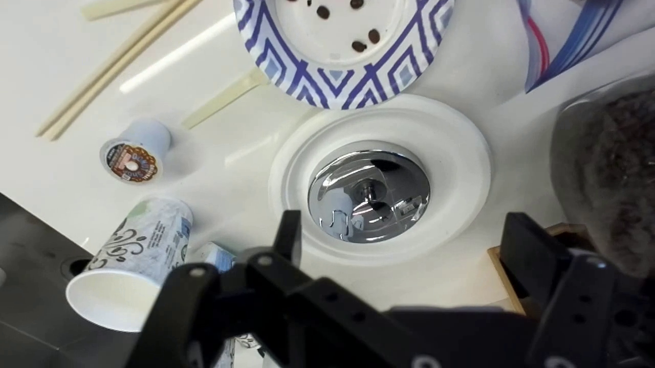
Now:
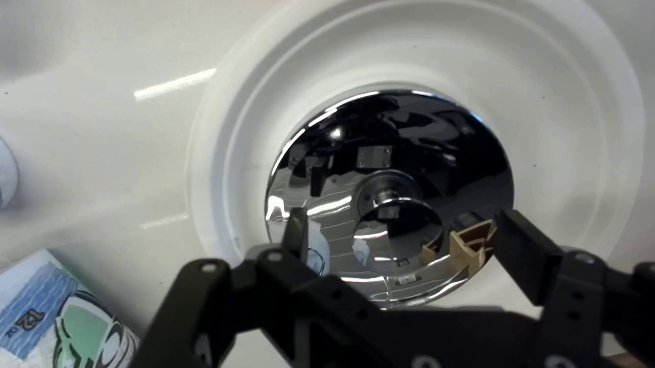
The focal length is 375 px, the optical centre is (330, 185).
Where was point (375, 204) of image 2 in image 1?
[363, 196]
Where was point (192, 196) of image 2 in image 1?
[275, 211]
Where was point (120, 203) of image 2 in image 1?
[240, 215]
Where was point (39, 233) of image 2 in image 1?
[206, 235]
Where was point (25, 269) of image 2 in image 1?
[212, 254]
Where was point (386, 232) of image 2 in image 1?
[371, 208]
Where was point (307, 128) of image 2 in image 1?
[320, 170]
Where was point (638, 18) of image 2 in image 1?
[473, 87]
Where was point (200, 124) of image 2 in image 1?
[272, 183]
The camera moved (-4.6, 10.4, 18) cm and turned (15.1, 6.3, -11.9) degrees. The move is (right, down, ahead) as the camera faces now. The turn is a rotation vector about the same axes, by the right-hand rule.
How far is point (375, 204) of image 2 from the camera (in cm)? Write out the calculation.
In image 1: (363, 196)
Lens distortion: small
Corrected for the turn = (363, 196) rotated by (-15.1, -6.3, 11.9) degrees = (309, 300)
Parallax in y = 300 - 204 = 96 px
Pixels from centre = 300 - 185 = 115 px
Depth = (focal length × move down - pixels from centre × move ahead) / parallax = (375 × 10.4 - 115 × 18) / 96 = (3900 - 2070) / 96 = 1830 / 96 = 19.1 cm
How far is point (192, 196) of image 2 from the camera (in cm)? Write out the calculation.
In image 1: (275, 211)
Lens distortion: small
Corrected for the turn = (275, 211) rotated by (-15.1, -6.3, 11.9) degrees = (213, 298)
Parallax in y = 298 - 196 = 102 px
Pixels from centre = 298 - 185 = 113 px
Depth = (focal length × move down - pixels from centre × move ahead) / parallax = (375 × 10.4 - 113 × 18) / 102 = (3900 - 2034) / 102 = 1866 / 102 = 18.3 cm
